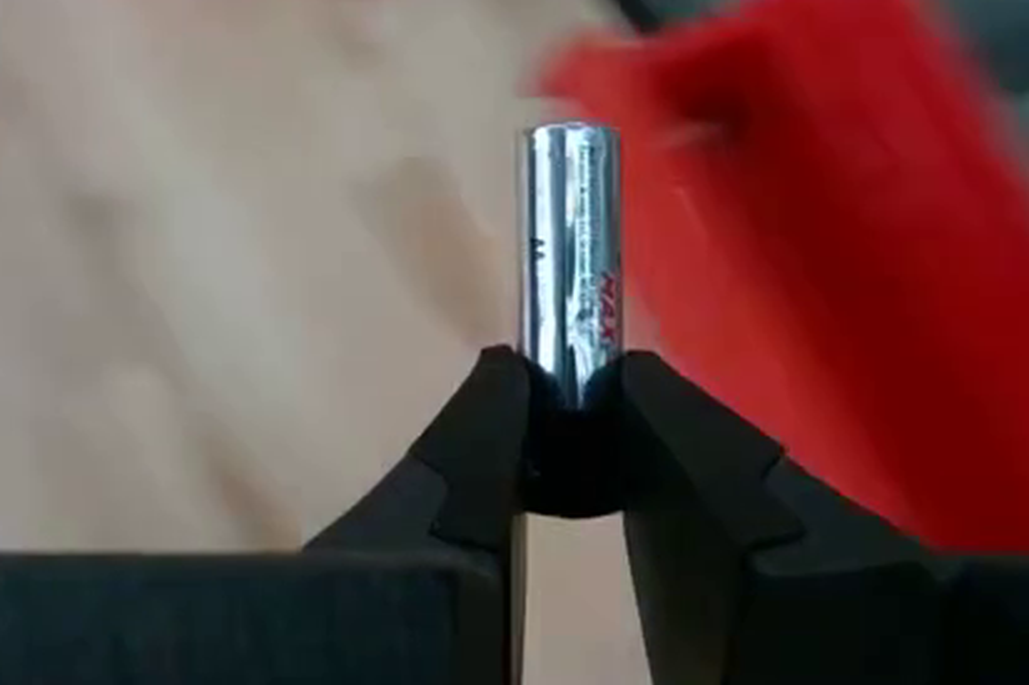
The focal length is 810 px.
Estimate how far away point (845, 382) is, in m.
0.316
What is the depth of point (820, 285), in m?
0.313
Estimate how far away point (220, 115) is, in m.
0.316
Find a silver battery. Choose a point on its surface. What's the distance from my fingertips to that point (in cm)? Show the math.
Where the fingertips would meet: pixel (581, 394), depth ≈ 11.0 cm
Silver battery: pixel (569, 168), depth ≈ 10.5 cm
Forward = object depth - fingertip depth = 10.5 - 11.0 = -0.5 cm
Right of the fingertips ≈ -0.2 cm
Down from the fingertips ≈ -3.0 cm
Distance = √(forward² + right² + down²) = √((-0.5)² + (-0.2)² + (-3.0)²) = 3.0 cm
